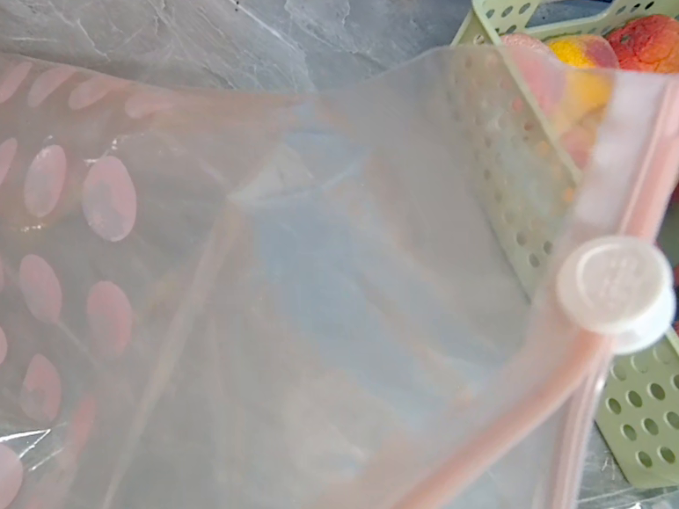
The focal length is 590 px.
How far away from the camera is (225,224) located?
0.35m

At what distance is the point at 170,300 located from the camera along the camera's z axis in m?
0.32

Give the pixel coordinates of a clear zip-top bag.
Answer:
(341, 327)

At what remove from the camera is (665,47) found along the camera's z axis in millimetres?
451

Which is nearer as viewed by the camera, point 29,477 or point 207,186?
point 29,477

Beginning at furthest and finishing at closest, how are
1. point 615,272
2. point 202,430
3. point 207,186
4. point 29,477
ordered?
point 207,186 → point 202,430 → point 29,477 → point 615,272

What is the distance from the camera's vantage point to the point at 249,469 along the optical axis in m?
0.29

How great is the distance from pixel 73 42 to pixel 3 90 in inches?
2.19

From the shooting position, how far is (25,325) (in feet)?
0.93

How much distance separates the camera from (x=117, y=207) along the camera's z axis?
329 mm

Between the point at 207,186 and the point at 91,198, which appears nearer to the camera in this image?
the point at 91,198

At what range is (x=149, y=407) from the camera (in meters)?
0.29

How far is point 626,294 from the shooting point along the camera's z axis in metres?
0.10

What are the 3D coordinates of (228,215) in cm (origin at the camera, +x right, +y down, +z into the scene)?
(-6.9, -2.1, 35.0)

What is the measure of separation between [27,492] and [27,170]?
167 millimetres

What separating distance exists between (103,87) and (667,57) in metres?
0.38

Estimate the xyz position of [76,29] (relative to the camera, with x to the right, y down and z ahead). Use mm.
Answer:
(-173, -136, 373)

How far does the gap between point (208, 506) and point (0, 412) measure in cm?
11.0

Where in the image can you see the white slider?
(614, 292)
